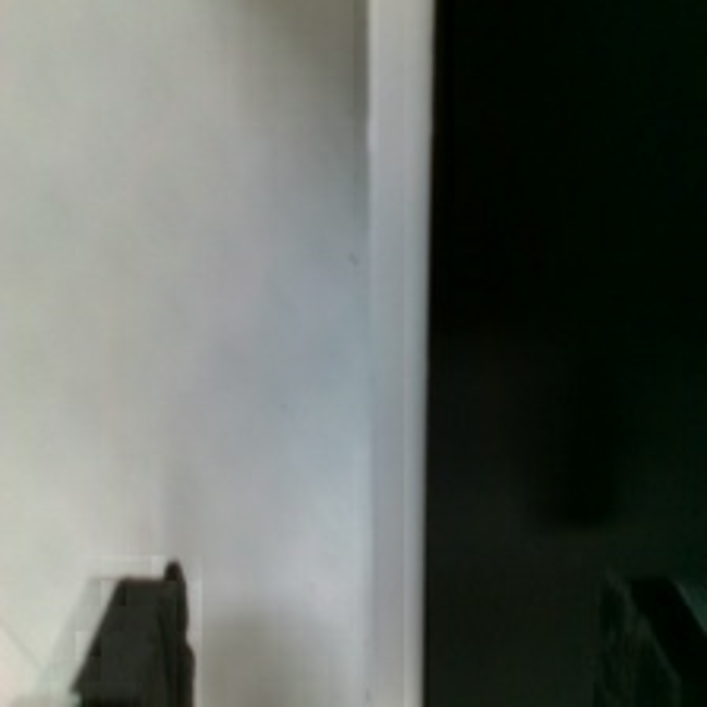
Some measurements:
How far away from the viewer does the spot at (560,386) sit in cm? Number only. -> 8.4
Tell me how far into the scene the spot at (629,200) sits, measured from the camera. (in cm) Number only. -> 8.4
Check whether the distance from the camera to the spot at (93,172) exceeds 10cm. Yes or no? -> no
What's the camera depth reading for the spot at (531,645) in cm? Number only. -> 9.2
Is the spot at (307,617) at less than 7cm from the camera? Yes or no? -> no
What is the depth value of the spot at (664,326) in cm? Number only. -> 8.8
